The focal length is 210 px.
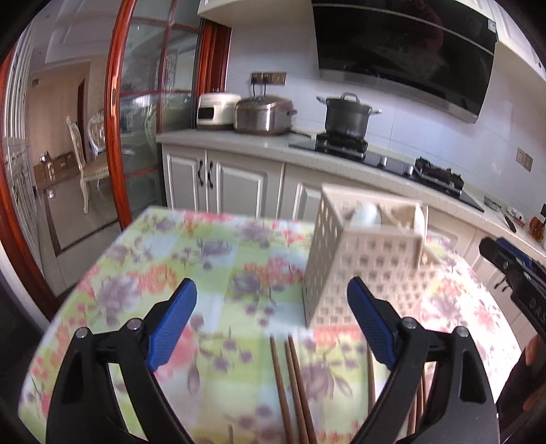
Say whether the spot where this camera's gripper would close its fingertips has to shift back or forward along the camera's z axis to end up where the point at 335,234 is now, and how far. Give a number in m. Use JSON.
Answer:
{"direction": "forward", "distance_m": 0.037}

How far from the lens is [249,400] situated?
14.8 centimetres

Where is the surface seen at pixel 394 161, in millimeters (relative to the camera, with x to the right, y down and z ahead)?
(561, -288, 814)

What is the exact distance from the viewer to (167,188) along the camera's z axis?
3.725ft

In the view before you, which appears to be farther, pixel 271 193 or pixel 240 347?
pixel 271 193

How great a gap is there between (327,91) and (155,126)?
108.2 centimetres

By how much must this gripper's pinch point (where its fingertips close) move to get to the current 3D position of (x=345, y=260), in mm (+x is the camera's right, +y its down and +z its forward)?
(62, -5, 38)

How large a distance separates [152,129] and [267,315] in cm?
134.5

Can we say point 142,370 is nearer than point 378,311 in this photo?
Yes

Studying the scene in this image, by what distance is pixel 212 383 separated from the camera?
0.158 meters

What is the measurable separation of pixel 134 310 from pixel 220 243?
0.189 meters

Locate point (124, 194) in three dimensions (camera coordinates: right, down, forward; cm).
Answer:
(-86.6, -18.0, 100.8)

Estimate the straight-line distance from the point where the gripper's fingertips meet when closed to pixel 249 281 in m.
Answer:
0.169

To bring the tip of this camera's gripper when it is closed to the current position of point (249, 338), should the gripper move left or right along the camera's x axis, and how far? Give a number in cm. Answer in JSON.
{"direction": "left", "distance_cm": 2.5}

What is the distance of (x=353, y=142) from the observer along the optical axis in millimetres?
767

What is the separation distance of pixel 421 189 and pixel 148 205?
1.517 meters

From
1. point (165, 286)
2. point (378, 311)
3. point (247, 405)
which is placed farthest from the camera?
point (165, 286)

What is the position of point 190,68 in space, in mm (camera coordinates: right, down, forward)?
(-578, -1107, 1102)

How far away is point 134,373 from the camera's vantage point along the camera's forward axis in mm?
43

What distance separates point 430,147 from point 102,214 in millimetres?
2841

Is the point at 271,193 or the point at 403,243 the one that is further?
the point at 271,193

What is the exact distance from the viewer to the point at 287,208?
80.6cm

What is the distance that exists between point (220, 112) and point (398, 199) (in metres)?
1.070

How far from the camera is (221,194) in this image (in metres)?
0.940

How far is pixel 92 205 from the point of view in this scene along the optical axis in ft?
6.126

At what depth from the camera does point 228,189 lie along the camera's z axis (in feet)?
2.979

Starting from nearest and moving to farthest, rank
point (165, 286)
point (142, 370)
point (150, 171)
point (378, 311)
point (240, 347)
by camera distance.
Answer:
point (142, 370) < point (378, 311) < point (240, 347) < point (165, 286) < point (150, 171)
